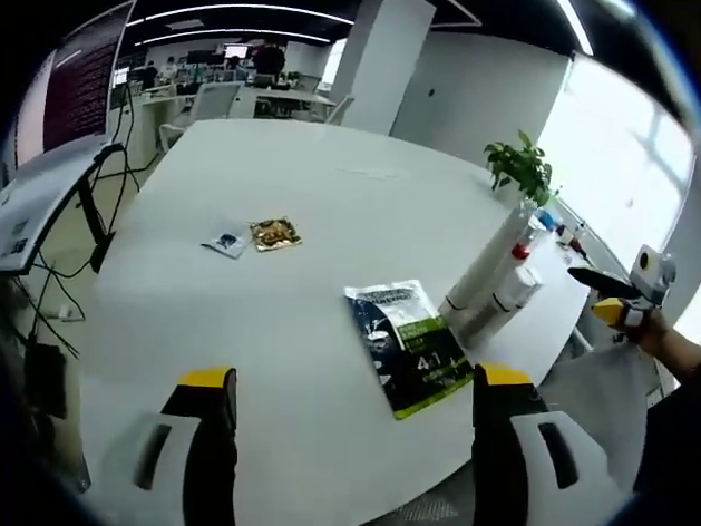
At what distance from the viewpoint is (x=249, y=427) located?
14.8 centimetres

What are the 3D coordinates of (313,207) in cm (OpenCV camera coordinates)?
(-6.5, -9.7, 40.4)

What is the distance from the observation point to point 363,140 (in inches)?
35.14

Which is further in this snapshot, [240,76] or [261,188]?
[240,76]

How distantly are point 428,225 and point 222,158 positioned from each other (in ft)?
1.67

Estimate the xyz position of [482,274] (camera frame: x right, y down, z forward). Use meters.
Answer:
(0.145, 0.013, 0.231)

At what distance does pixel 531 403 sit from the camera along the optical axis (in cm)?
5.5

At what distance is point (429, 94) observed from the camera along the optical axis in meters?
2.69

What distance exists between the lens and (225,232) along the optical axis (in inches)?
11.93

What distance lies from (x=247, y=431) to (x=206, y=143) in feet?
2.36

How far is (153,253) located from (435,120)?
139.02 inches

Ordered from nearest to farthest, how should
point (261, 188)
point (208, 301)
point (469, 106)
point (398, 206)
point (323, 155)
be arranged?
1. point (208, 301)
2. point (261, 188)
3. point (398, 206)
4. point (323, 155)
5. point (469, 106)

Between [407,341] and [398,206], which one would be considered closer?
[407,341]

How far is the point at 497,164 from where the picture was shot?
881 millimetres

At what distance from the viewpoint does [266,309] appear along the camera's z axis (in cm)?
23.9

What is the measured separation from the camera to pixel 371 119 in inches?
104.71

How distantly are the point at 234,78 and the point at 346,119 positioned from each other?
2354 millimetres

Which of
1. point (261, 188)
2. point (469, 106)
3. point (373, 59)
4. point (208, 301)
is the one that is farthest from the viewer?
point (469, 106)

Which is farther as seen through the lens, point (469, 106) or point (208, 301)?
point (469, 106)

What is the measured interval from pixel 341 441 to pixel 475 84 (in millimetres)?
3484

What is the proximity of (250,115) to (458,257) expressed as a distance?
2299 millimetres

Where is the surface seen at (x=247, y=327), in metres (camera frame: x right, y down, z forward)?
(-0.104, 0.065, 0.217)

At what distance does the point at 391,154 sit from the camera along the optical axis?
84.4 cm
